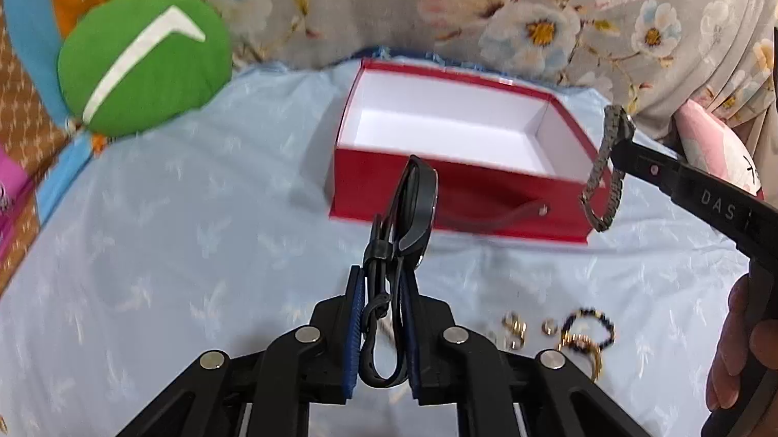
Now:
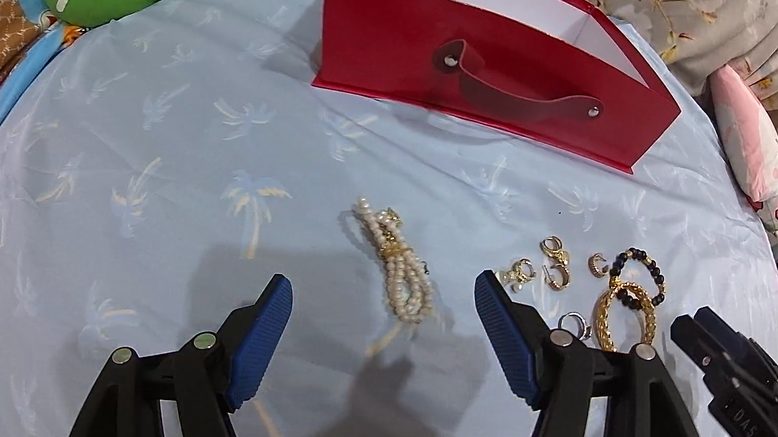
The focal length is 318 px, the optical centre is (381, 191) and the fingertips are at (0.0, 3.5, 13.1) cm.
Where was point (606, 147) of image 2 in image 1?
[562, 227]
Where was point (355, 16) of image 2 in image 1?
[356, 174]
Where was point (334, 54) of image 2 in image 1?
[344, 195]
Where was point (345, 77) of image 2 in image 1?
[352, 209]
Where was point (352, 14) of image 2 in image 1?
[353, 172]
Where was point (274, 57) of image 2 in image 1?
[294, 192]
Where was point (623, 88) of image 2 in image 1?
[564, 189]
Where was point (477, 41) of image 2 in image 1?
[448, 179]
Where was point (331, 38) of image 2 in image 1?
[341, 186]
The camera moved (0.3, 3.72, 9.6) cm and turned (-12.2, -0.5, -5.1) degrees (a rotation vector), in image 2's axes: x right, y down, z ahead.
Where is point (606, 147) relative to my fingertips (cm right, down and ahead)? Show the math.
Same point in image 1: (562, 227)
Lens distortion: too large to triangulate
Estimated depth ≈ 24.4 cm
Right of the camera ≈ 21.4 cm
Down from the camera ≈ -4.2 cm
From the fingertips = (right, down, depth) - fingertips = (21.4, -4.2, 24.4) - (0.0, 3.5, 13.1) = (21.4, -7.7, 11.3) cm
Would the fingertips close on that exact spot? no
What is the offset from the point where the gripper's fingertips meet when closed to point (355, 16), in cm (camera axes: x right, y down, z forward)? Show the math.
Same point in image 1: (356, 174)
Lens distortion: too large to triangulate
Estimated depth ≈ 19.2 cm
Right of the camera ≈ -1.7 cm
Down from the camera ≈ -11.9 cm
From the fingertips = (right, down, depth) - fingertips = (-1.7, -11.9, 19.2) - (0.0, 3.5, 13.1) = (-1.7, -15.4, 6.1) cm
Would the fingertips close on that exact spot? no
